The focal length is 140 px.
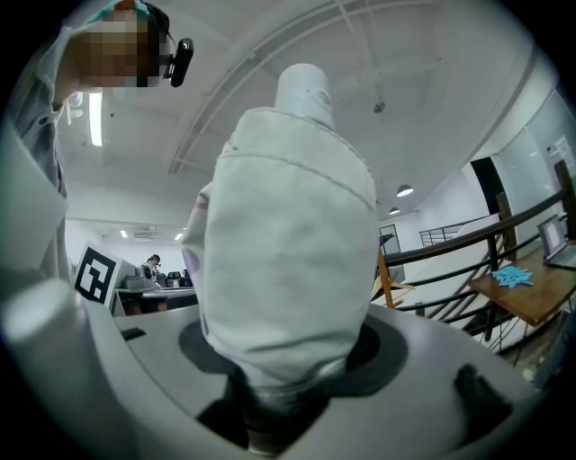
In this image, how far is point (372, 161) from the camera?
3.375m

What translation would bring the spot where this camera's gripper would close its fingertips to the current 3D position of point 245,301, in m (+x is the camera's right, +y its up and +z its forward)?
(-0.010, 0.025, -0.058)

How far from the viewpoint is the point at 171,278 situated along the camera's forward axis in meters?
2.743

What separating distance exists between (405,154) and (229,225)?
5010 mm

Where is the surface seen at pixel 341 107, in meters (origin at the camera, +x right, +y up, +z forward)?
(0.988, 2.316, 1.971)

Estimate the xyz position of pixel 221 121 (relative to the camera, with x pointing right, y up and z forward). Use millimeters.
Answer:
(-1192, 1895, 1878)

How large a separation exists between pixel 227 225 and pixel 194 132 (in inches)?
115.59

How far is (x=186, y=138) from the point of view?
1840 millimetres

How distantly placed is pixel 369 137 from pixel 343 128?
2.567 ft

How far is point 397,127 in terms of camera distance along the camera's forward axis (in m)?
2.224

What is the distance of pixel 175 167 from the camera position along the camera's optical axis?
2416mm

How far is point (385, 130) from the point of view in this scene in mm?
2382

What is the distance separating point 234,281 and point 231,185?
0.038 m

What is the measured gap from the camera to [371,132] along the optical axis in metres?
2.499

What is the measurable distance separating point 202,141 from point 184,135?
0.415 m

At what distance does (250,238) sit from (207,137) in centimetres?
312.4

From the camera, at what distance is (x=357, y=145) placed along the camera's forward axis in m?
2.922

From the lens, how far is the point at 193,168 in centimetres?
272.0

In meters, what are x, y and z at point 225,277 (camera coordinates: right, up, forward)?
(-0.026, -0.019, 0.050)

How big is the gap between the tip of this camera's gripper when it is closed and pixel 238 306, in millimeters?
64
